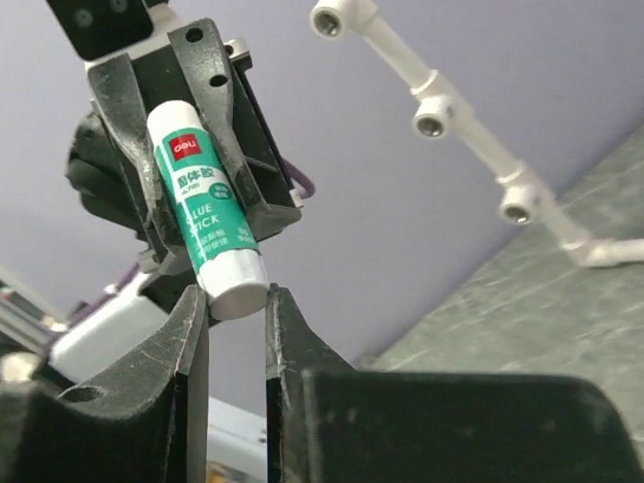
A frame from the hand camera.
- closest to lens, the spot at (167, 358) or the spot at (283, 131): spot at (167, 358)
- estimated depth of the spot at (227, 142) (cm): 18
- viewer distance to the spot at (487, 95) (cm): 74
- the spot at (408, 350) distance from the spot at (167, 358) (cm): 76
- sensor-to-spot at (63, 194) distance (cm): 71
